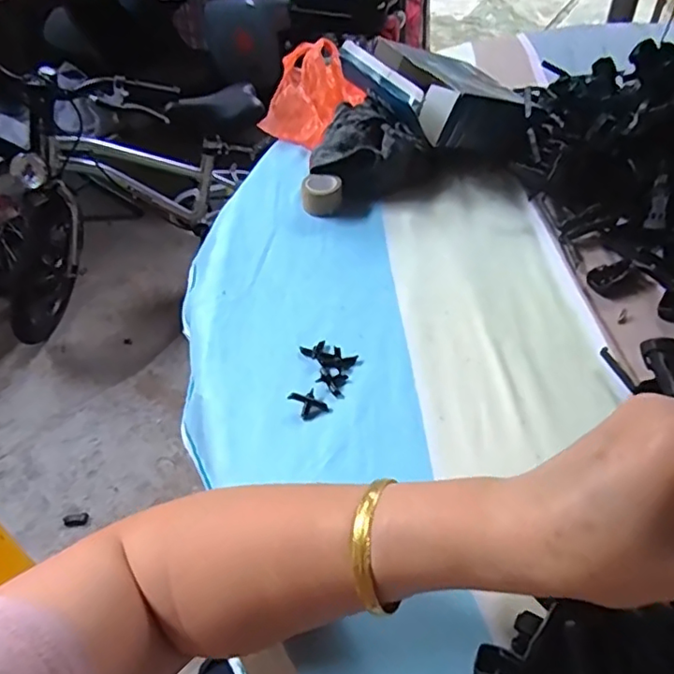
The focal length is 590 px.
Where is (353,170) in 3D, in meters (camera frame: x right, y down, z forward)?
(0.015, -0.154, 0.551)

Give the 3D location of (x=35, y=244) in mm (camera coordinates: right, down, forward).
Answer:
(-793, -242, 1560)

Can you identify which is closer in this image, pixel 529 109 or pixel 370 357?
pixel 370 357

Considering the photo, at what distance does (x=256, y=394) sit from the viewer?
1.352 feet

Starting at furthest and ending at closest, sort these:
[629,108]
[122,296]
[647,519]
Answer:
[122,296] > [629,108] > [647,519]

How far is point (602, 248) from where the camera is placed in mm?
513

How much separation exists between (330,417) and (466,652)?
16.1cm

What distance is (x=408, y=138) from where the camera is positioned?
1.830ft

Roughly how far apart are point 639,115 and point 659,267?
0.518 ft

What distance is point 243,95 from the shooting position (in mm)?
1494

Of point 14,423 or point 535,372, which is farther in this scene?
point 14,423

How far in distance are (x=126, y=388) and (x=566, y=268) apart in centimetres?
130.5

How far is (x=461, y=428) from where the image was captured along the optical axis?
0.385 meters

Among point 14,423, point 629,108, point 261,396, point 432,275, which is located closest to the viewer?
point 261,396

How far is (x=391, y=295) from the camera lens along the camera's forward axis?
18.97 inches

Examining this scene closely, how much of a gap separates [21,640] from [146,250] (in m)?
1.909

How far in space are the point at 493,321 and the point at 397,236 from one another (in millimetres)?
134

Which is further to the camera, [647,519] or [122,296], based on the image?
[122,296]

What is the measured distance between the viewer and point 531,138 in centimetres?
57.1

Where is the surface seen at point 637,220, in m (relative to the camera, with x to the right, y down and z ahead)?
(0.260, -0.101, 0.514)

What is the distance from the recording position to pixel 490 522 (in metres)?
0.222

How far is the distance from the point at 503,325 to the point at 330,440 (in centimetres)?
16.2

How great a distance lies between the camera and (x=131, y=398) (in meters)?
1.541
